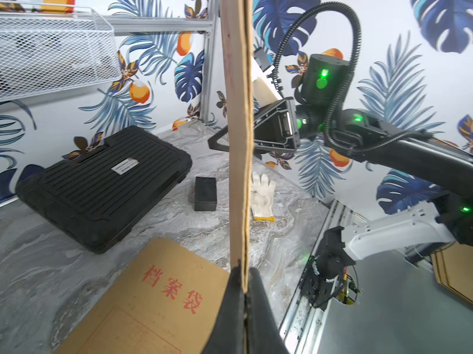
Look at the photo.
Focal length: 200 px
The small black box located at x=206, y=193 length, in centimetres? Answer in JSON.
=> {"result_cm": 10.8}
How wide must the gripper open to fit around the small black box located at x=206, y=193, in centimetres? Answer in JSON.
=> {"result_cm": 6.8}
I want to know how far the white glove located at x=261, y=187 is from the camera. Report lengths in centimetres. Answer in JSON.
=> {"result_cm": 76.3}
